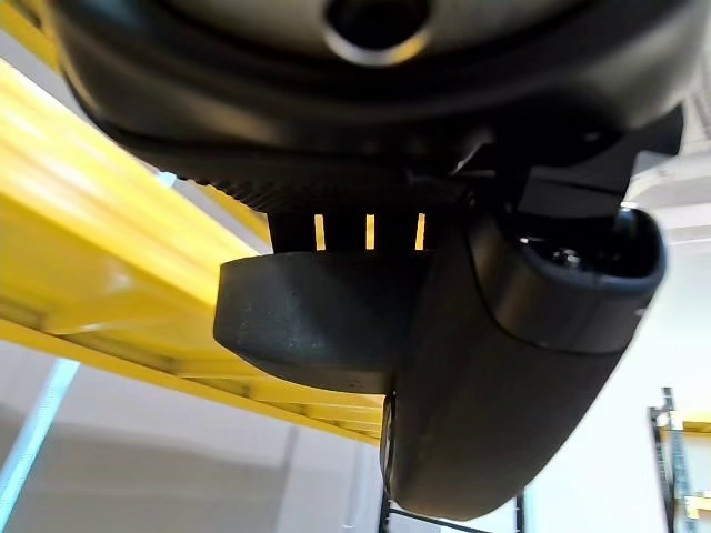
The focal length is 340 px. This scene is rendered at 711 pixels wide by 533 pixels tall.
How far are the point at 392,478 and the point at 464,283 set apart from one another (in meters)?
0.07

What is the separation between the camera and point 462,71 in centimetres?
4.7

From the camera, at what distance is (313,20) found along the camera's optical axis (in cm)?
4.4

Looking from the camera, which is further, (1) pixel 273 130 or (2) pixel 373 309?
(2) pixel 373 309

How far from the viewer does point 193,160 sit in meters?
0.06

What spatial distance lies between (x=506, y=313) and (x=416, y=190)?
29 millimetres

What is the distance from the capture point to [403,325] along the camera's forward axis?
0.294 ft

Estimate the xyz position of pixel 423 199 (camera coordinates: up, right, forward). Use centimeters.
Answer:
(1.8, 1.2, 7.3)

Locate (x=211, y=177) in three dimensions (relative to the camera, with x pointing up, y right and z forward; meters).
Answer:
(0.019, -0.029, 0.062)

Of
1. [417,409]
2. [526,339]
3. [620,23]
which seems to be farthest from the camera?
[417,409]

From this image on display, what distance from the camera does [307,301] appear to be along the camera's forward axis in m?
0.10

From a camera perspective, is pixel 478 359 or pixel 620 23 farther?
pixel 478 359

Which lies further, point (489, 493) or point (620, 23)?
point (489, 493)

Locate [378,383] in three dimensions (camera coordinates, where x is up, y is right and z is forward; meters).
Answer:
(-0.029, 0.002, 0.096)

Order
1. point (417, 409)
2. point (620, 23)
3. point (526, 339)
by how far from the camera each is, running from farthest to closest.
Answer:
1. point (417, 409)
2. point (526, 339)
3. point (620, 23)

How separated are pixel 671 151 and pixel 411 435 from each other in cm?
8.2

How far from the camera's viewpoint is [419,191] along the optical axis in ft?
0.22

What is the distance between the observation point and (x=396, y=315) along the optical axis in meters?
0.09

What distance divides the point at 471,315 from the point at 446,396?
23 mm

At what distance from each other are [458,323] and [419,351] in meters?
0.02

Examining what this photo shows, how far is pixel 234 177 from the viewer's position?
0.204 ft

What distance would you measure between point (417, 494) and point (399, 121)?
10.4cm

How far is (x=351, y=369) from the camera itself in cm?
9.2
